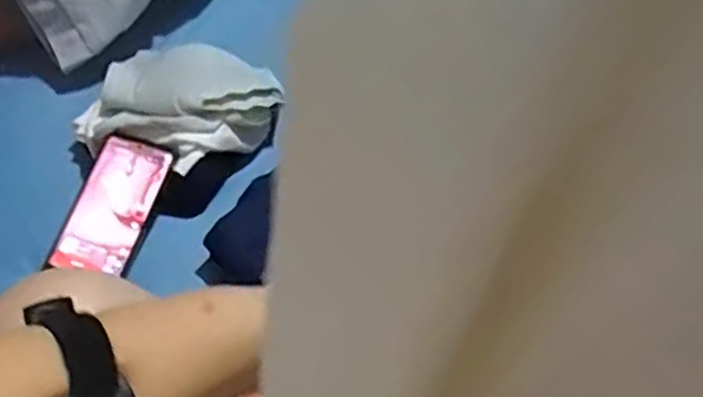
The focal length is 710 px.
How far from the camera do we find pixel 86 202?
709mm

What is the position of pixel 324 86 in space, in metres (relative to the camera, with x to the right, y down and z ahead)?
(-0.005, -0.022, 0.140)

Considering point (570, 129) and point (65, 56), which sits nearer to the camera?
point (570, 129)

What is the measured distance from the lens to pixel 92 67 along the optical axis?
2.725ft

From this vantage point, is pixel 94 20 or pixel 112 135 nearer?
pixel 112 135

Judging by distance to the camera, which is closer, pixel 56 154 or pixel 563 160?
pixel 563 160

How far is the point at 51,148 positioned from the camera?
2.805 ft

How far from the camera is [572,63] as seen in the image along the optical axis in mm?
126

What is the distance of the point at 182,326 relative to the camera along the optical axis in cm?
30.9

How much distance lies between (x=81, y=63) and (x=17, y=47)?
0.073 m

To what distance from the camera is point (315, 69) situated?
5.51 inches

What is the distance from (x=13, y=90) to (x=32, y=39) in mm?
68

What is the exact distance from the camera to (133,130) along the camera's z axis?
712mm

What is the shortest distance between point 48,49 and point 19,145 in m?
0.121

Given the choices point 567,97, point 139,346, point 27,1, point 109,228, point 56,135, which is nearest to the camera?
point 567,97

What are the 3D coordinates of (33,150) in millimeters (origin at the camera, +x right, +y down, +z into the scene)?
(-377, -57, 847)

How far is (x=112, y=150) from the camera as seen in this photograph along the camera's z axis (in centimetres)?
71.2

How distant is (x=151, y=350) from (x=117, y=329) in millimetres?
22

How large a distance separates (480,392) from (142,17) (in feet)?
2.478

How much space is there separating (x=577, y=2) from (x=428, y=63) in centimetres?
2.7

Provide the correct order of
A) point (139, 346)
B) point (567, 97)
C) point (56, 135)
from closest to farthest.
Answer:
point (567, 97) < point (139, 346) < point (56, 135)

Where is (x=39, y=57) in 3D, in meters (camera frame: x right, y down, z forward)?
(-0.359, -0.162, 0.821)

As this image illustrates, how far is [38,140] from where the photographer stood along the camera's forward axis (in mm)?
847
